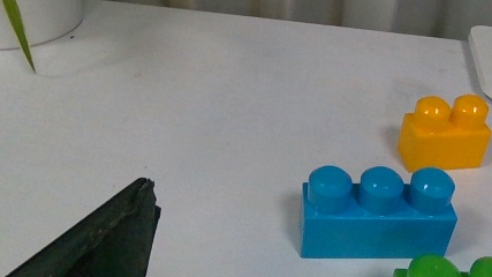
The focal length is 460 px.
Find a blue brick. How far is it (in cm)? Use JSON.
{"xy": [380, 216], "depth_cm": 28.1}
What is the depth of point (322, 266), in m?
0.29
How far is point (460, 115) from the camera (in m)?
0.36
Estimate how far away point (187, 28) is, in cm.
57.7
